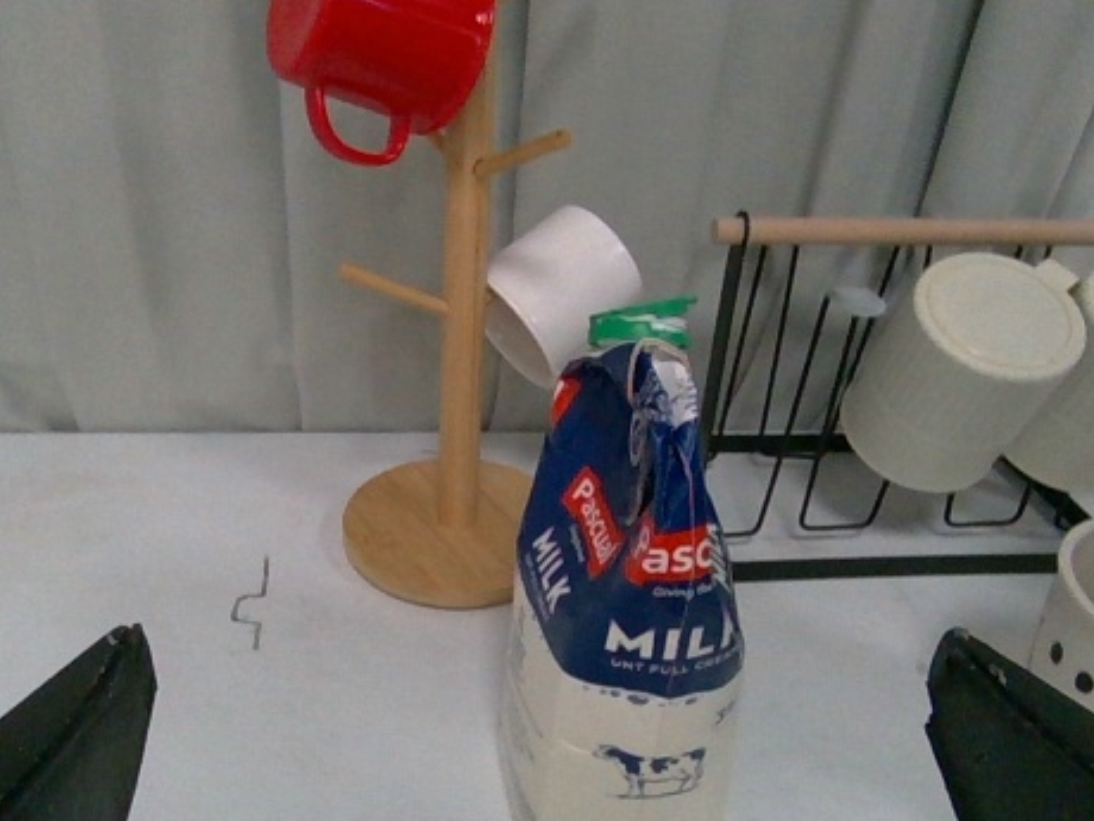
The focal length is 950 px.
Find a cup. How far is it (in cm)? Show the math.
Pixel: (381, 15)
Edges: (269, 10), (477, 77)
Span in pixels = sqrt((477 - 269)**2 + (77 - 10)**2) = 219 px
Physical span ~ 8.8 cm
Distance from the camera = focal length * physical span / span in pixels = 950 * 8.8 / 219 = 38.2 cm
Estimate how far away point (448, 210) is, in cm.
43.4
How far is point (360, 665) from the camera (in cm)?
45.5
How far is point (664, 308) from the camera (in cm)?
29.1
